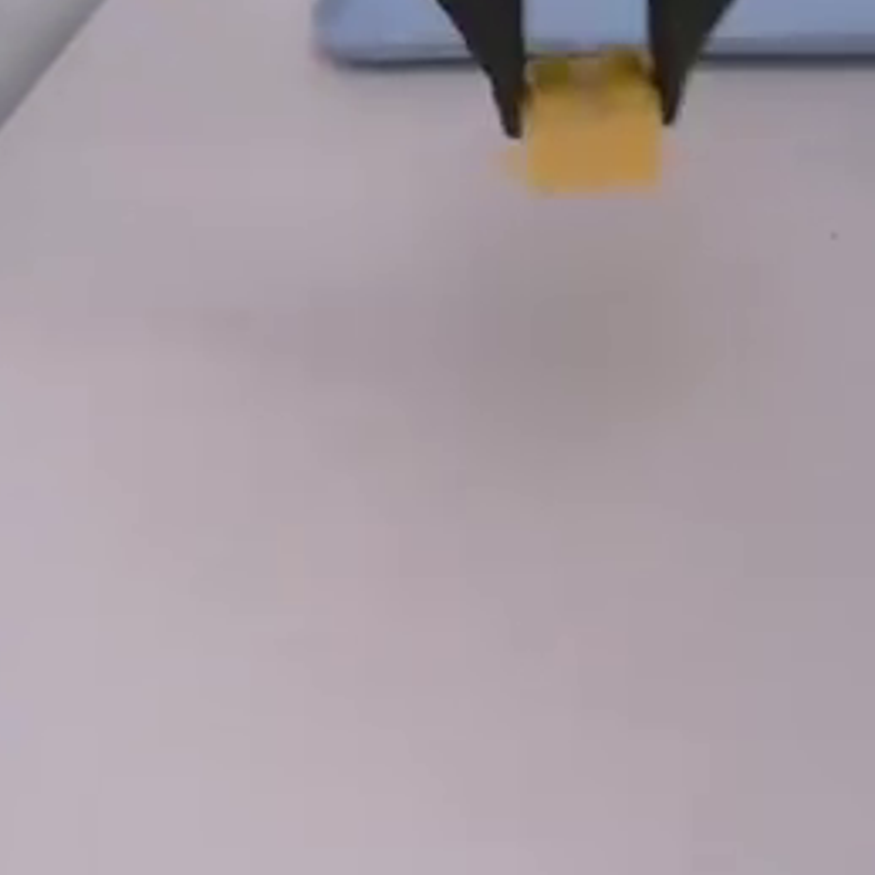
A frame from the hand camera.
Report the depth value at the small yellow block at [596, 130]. 305 mm.
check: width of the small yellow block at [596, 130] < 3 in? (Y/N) Y.
